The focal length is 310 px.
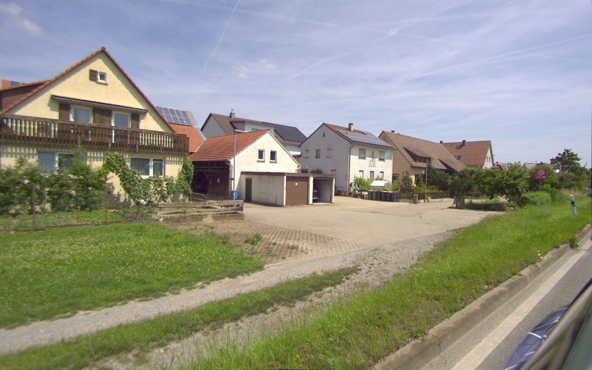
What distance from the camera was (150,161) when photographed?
19.0 metres

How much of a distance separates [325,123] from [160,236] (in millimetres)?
34217

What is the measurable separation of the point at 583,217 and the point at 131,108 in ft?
77.7

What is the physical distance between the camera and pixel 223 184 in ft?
91.0

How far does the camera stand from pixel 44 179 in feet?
46.1

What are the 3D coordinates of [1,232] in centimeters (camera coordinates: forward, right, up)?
(913, -868, -145)

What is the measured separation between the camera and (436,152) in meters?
60.7

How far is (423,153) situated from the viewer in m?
52.7

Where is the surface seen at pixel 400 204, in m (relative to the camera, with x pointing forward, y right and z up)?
(28.65, 10.14, -2.12)

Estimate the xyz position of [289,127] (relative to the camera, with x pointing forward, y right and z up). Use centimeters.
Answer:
(5267, -34, 891)

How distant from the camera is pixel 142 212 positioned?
14850 mm

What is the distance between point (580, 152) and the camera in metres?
54.1

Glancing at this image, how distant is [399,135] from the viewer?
54704mm

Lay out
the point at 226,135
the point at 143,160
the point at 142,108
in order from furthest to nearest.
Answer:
the point at 226,135 → the point at 142,108 → the point at 143,160

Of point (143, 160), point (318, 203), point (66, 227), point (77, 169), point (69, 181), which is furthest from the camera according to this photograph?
point (318, 203)

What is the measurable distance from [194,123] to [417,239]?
1418 inches

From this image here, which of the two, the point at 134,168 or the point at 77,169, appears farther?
the point at 134,168

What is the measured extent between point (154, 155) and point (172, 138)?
1.48m

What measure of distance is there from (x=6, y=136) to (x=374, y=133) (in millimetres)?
42099

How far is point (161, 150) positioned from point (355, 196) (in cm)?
2420

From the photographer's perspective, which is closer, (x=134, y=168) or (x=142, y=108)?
(x=134, y=168)

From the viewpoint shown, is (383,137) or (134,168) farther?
(383,137)

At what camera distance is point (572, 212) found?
43.4ft
